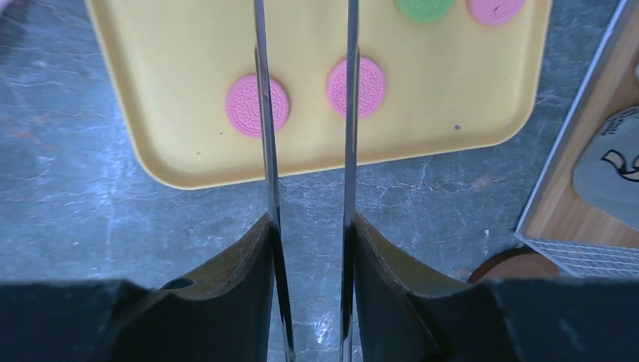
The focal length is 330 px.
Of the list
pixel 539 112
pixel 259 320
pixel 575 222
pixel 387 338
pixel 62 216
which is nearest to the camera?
pixel 387 338

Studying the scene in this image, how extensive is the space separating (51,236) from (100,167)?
7.0 centimetres

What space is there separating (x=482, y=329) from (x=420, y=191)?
263mm

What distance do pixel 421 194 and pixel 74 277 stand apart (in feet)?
0.983

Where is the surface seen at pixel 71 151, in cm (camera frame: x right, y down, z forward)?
(-17.4, -2.1, 22.7)

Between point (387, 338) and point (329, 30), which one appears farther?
point (329, 30)

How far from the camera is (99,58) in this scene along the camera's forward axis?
209 millimetres

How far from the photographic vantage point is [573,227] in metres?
0.321

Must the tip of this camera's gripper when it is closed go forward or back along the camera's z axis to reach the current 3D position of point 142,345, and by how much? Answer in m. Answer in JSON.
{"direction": "back", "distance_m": 0.109}

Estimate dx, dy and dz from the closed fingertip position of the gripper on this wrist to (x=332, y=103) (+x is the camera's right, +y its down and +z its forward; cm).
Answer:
(1.3, -7.5, 9.1)

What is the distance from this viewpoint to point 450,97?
0.258 m

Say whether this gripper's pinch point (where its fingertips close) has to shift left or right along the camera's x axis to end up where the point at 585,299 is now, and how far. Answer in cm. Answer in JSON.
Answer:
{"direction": "right", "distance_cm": 3.0}

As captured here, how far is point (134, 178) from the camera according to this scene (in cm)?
24.1

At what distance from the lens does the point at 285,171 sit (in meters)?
0.254

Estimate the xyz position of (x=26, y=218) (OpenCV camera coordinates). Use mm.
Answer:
(-216, 27, 238)

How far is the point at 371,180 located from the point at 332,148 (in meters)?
0.047

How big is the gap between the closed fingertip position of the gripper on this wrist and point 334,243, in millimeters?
151

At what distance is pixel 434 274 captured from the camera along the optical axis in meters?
0.080

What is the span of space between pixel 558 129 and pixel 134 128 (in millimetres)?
350

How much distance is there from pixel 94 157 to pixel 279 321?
0.213 m

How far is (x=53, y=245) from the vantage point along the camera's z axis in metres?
0.249

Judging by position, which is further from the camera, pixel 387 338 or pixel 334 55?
pixel 334 55

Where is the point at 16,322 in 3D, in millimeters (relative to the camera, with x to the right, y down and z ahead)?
(-30, 14, 32)

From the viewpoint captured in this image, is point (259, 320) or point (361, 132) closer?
point (259, 320)

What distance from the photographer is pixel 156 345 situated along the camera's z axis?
0.043 meters

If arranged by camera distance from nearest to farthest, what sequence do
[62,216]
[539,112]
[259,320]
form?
[259,320]
[62,216]
[539,112]

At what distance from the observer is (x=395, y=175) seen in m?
0.279
